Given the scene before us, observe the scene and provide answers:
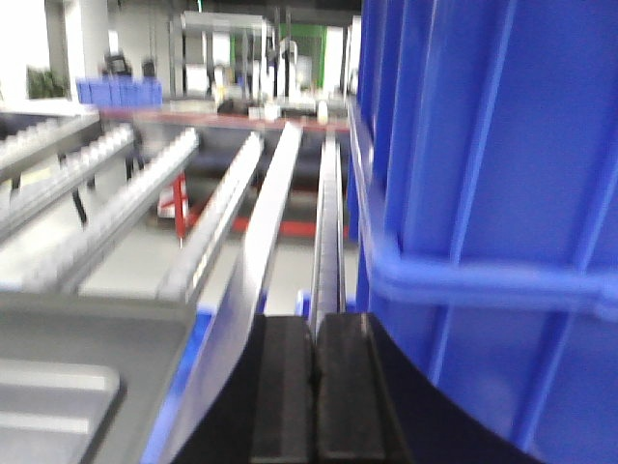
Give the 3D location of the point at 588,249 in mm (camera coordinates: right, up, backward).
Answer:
(143, -18, -246)

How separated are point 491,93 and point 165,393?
0.992ft

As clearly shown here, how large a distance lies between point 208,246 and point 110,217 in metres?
0.181

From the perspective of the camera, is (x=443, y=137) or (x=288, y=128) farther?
(x=288, y=128)

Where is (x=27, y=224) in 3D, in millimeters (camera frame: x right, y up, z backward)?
(-433, -14, -742)

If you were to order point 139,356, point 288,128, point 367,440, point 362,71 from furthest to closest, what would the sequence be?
point 288,128 > point 362,71 > point 139,356 > point 367,440

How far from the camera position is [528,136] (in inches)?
9.31

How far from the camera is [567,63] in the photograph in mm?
219

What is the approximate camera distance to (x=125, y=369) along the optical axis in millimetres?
384

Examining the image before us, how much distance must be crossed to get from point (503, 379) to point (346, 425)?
0.252m

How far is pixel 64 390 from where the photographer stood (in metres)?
0.368

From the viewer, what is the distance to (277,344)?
0.098 metres

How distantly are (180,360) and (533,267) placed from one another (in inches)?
11.15

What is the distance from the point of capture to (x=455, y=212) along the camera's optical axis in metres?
0.252

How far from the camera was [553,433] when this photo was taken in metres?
0.306

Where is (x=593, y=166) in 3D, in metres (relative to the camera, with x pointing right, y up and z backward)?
(0.142, 0.024, -0.239)

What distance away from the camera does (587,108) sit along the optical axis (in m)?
0.228

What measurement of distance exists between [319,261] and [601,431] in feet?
1.029

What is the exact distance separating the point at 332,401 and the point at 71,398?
1.142 feet

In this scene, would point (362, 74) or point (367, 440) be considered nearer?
point (367, 440)

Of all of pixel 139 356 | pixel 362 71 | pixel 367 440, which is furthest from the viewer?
pixel 362 71

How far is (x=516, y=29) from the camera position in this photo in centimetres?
21.4
